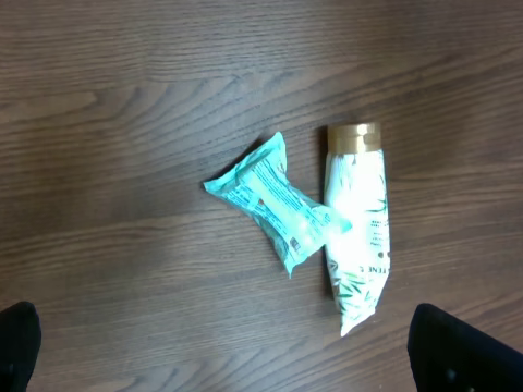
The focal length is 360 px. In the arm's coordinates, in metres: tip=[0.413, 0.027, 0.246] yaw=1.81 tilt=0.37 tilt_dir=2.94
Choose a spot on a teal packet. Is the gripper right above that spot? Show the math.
Teal packet: at (294, 219)
Going straight down, the gripper lands at: (175, 200)
Gap right in the picture ≈ 0.109 m
Gap up in the picture ≈ -0.015 m
Picture right, in the arm's axes = (cos(yaw), sin(yaw)) = (cos(1.81), sin(1.81)) = (-0.237, 0.972)
Picture up, in the arm's axes = (-sin(yaw), cos(yaw)) = (-0.972, -0.237)
Move = gap right × picture right + gap up × picture up = 0.109 × (-0.237, 0.972) + (-0.015) × (-0.972, -0.237) = (-0.011, 0.110) m
Target = tip + move = (0.413, 0.027) + (-0.011, 0.110) = (0.402, 0.137) m
Distance to move = √((-0.011)² + 0.110²) = 0.111 m
Lined up (within 0.02 m)? 0.111 ≥ 0.02, so no
